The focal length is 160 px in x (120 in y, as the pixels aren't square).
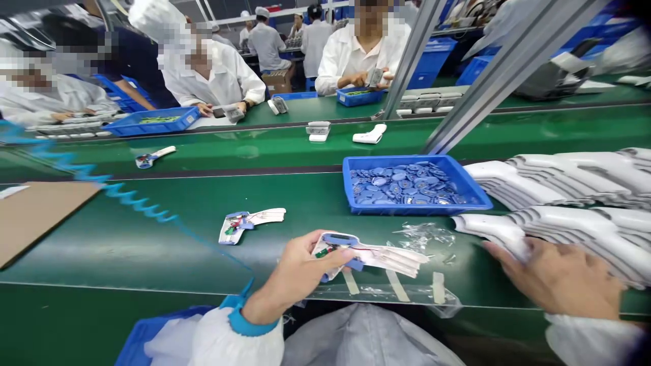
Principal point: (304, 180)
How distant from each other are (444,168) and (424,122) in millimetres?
396

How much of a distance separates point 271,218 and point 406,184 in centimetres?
33.3

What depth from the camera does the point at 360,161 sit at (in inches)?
16.02

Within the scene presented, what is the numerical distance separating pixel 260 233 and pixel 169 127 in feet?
2.68

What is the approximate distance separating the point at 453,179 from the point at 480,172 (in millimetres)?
49

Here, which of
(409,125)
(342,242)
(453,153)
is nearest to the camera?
(342,242)

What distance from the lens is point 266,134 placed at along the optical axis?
1.26m

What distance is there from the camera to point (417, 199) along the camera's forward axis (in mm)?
335

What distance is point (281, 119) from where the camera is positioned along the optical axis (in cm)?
81.9

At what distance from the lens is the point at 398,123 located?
2.084ft

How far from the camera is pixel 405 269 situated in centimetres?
21.0

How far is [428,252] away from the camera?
0.970ft

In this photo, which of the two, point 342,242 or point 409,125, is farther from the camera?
point 409,125

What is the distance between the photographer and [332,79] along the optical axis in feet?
2.84

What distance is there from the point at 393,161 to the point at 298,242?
0.35 meters

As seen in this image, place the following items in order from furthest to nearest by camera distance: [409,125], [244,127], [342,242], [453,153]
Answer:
[453,153]
[244,127]
[409,125]
[342,242]

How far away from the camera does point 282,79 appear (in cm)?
242.8

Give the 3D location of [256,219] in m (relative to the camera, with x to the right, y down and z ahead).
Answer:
(-0.110, 0.119, 0.366)

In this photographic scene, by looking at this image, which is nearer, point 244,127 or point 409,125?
point 409,125

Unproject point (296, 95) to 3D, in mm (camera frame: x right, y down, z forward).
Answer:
(-66, -1056, 1485)

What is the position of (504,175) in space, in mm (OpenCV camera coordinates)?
(410, -15, 322)

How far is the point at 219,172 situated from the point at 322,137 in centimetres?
42.8
